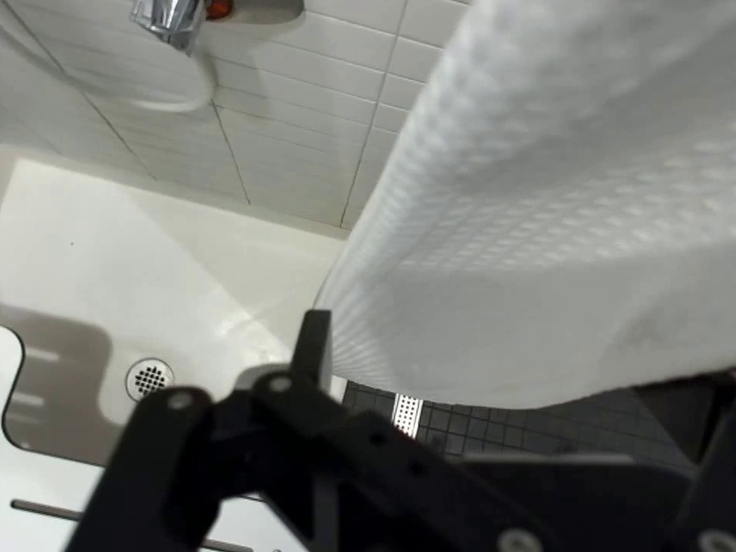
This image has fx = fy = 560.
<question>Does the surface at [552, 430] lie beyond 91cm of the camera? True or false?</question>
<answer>True</answer>
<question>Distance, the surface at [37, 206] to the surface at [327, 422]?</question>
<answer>175.3cm</answer>
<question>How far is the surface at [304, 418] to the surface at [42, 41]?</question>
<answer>90.4cm</answer>
